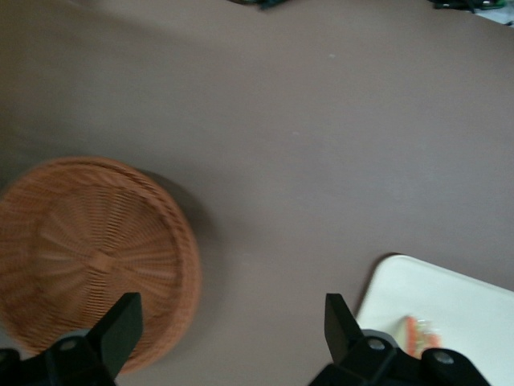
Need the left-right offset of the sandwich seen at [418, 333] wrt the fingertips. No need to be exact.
Right 23 cm.
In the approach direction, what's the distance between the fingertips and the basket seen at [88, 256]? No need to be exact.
27 cm.
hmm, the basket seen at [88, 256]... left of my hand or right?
Left.
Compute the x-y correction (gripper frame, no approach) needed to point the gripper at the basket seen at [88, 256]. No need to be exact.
Left 23 cm, down 8 cm.
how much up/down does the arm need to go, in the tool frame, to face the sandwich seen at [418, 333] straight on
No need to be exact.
Down 18 cm.
